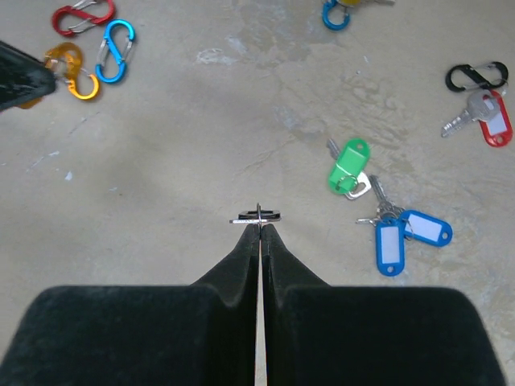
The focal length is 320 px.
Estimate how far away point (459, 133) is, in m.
0.26
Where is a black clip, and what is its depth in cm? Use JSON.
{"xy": [481, 84], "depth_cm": 25.9}
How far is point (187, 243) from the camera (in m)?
0.26
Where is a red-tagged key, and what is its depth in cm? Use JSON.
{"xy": [497, 132], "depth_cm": 26.2}
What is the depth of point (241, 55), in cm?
25.8
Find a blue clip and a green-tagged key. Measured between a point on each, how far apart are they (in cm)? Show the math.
Blue clip: at (121, 58), depth: about 25.1 cm
Green-tagged key: at (352, 160), depth: about 25.6 cm
Gap across the image: about 20.4 cm
Depth gap = 25.6 - 25.1 = 0.5 cm
Straight-line distance = sqrt(gap across the image^2 + depth gap^2) = sqrt(20.4^2 + 0.5^2) = 20.4 cm
